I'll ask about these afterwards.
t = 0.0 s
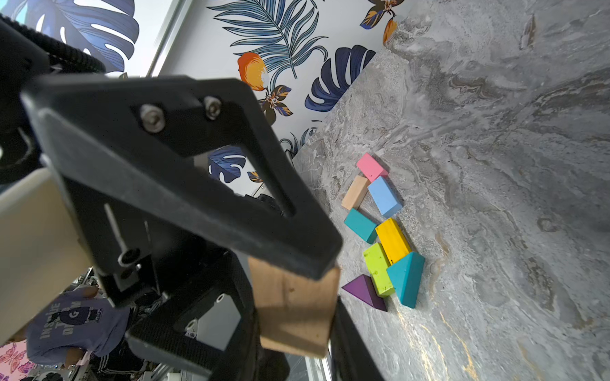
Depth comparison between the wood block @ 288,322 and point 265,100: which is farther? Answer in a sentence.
Point 265,100 is farther.
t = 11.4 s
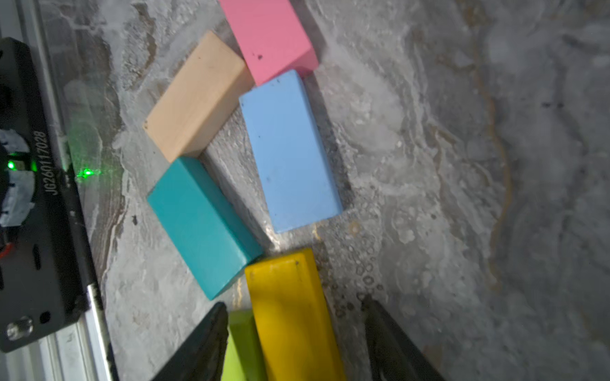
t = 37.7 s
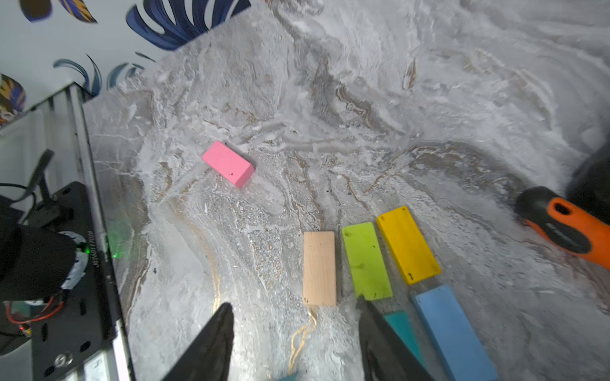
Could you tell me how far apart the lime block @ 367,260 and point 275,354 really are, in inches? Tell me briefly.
Just about 4.3in.
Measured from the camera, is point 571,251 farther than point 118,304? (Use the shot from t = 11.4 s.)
Nope
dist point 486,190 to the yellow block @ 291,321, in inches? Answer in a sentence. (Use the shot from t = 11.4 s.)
I get 3.5in.
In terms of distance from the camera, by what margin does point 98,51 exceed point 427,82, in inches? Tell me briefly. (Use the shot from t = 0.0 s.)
Roughly 2.8in farther from the camera.
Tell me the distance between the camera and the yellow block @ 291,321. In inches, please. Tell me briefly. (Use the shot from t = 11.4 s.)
Approximately 3.6in.
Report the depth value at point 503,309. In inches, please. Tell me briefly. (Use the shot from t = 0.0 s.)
Roughly 8.9in from the viewpoint.
